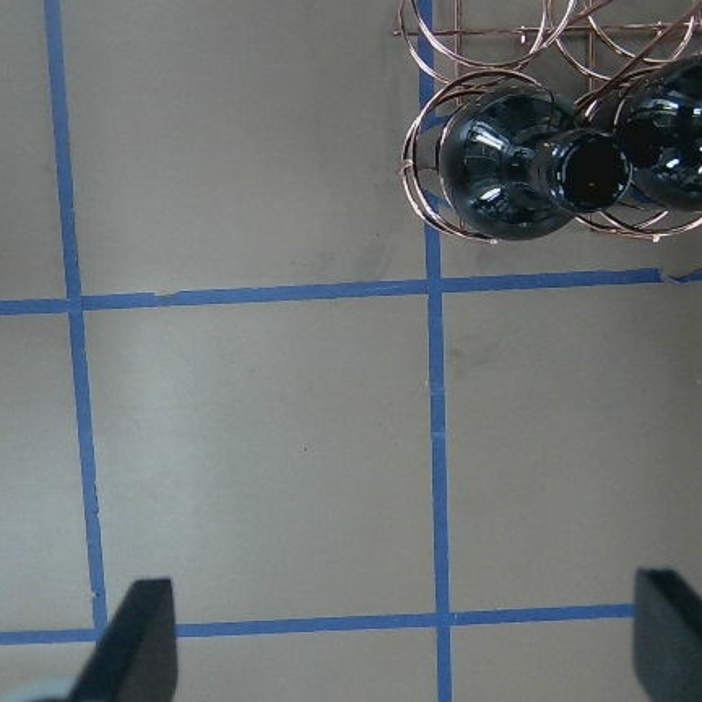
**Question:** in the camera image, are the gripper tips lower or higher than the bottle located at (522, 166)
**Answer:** Lower

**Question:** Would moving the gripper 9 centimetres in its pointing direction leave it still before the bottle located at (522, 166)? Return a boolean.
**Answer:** True

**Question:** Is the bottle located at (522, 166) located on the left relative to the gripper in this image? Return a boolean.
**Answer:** False

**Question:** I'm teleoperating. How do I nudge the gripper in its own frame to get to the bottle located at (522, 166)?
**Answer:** Right by 6.4 centimetres; up by 10.1 centimetres; forward by 17.3 centimetres

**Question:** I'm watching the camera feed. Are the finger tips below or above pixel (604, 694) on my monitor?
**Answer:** Above

